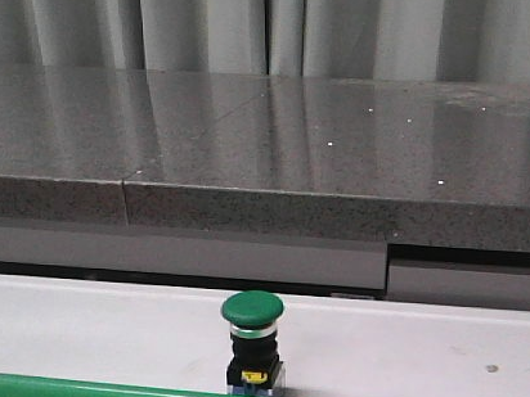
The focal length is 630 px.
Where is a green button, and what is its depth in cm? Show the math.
Pixel: (248, 308)
Edges: (221, 308), (283, 308)
Apparent span = 283 − 221 = 62 px
Real span ≈ 3.7 cm
Depth = focal length × real span / apparent span = 630 × 3.7 / 62 = 37.6 cm
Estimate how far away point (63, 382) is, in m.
0.399
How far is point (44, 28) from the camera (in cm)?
115.4
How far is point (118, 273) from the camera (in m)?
0.594
